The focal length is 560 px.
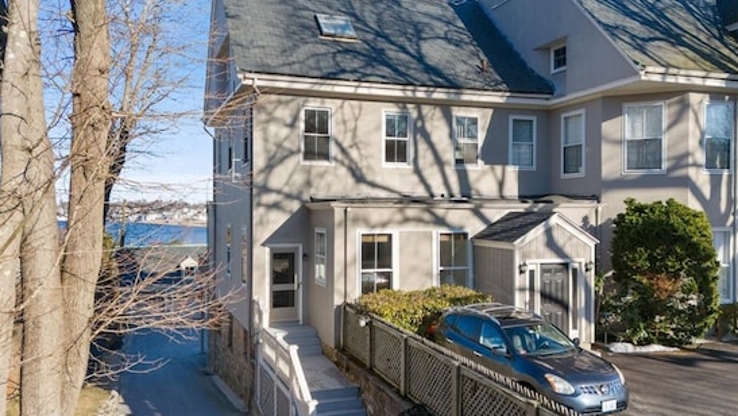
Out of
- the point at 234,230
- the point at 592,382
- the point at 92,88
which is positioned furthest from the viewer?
the point at 234,230

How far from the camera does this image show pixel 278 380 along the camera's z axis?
1259 cm

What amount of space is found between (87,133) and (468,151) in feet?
38.5

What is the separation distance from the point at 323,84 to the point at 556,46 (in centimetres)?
773

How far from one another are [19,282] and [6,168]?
173 centimetres

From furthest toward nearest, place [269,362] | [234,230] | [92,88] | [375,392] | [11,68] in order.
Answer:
[234,230]
[269,362]
[375,392]
[92,88]
[11,68]

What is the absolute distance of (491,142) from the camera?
17.0 meters

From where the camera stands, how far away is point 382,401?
10.4 metres

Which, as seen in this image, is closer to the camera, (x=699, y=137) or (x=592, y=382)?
(x=592, y=382)

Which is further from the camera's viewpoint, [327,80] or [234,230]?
[234,230]

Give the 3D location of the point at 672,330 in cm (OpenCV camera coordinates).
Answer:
(769, 309, 1426)

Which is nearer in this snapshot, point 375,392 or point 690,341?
point 375,392

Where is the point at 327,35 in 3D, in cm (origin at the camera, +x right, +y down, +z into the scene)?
(-124, -508, 1668)

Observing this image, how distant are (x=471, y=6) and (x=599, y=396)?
54.7ft

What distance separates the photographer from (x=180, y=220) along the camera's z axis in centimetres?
1162

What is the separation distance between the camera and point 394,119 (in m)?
16.1

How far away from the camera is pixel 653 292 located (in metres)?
14.0

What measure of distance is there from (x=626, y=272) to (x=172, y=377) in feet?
53.2

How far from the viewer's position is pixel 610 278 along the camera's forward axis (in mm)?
15385

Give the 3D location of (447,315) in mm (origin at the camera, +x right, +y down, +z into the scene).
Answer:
(1529, 2096, 10995)

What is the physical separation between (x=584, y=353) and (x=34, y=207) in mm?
8471

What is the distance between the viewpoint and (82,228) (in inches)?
281

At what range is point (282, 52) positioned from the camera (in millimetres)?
15419
